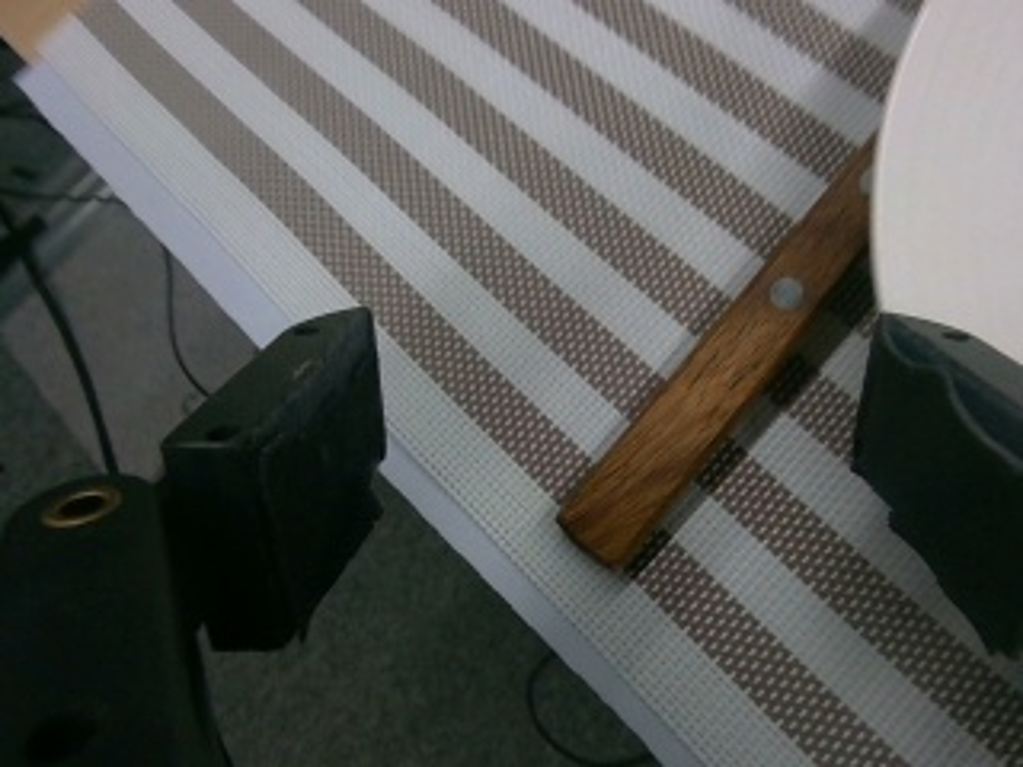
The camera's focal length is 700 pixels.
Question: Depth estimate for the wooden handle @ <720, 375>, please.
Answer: 13.7 centimetres

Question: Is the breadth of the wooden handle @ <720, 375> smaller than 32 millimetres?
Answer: yes

